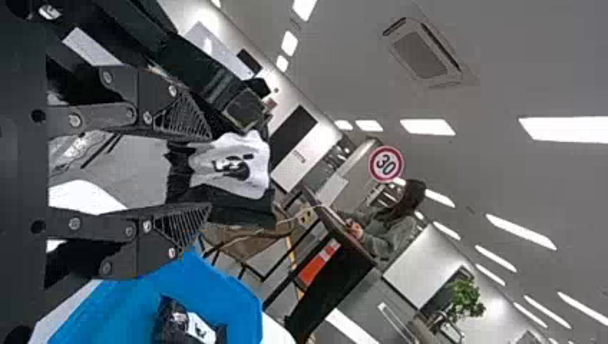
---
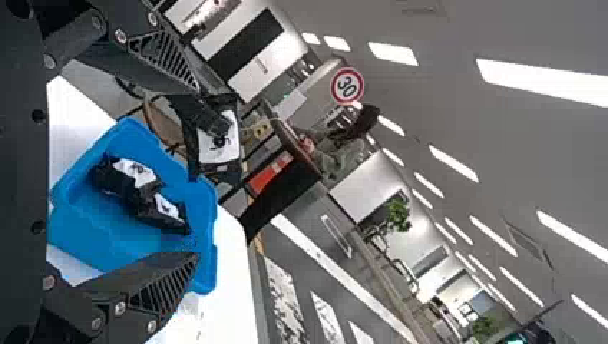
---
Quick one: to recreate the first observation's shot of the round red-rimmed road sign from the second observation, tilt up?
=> yes
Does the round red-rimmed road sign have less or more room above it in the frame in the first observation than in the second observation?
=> more
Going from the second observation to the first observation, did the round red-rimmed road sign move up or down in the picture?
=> down
